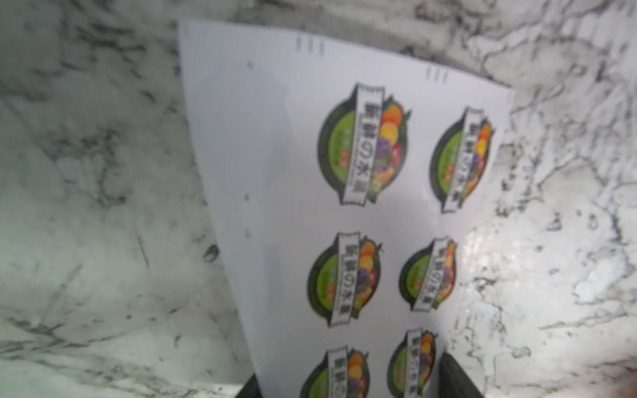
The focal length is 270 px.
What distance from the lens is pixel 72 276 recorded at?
0.082m

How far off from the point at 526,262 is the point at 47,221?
121 millimetres

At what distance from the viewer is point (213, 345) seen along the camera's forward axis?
83 millimetres

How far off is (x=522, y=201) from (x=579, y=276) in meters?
0.028

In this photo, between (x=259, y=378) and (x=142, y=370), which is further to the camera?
(x=142, y=370)

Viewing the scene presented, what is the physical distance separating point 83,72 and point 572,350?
0.137 meters

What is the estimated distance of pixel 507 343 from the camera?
0.232 ft

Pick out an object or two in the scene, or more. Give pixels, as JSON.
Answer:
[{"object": "sticker sheet", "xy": [333, 177]}]

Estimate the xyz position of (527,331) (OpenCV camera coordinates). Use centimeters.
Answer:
(6.0, 3.5, 6.9)

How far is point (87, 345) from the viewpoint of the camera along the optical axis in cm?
9.1

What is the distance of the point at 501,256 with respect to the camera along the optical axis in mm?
63

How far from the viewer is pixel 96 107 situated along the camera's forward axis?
65mm

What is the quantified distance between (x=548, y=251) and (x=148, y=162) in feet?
0.320

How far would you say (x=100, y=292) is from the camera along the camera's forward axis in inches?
3.26

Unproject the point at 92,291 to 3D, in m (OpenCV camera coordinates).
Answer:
(-0.062, 0.024, 0.083)

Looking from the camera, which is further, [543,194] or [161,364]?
[161,364]

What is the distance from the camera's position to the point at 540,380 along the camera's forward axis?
73 mm
